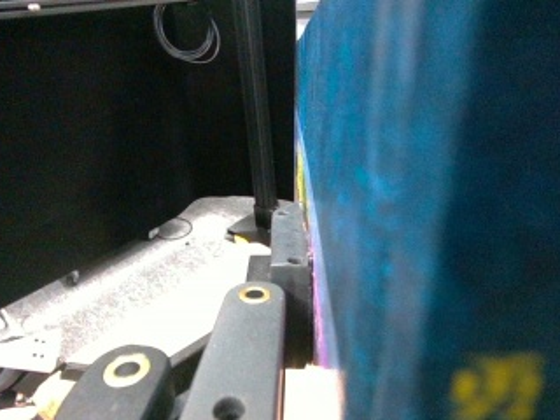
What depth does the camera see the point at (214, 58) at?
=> 1.52 meters
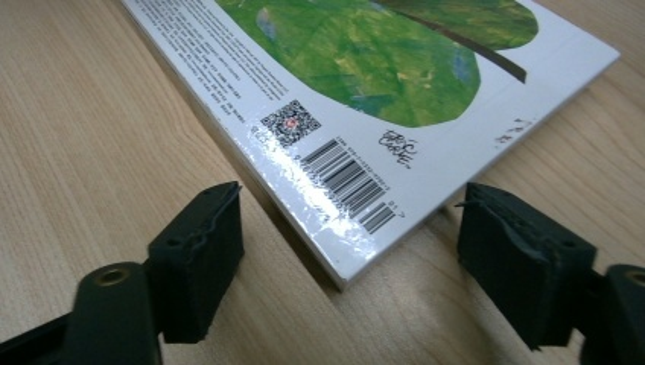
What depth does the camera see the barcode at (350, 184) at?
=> 0.10 meters
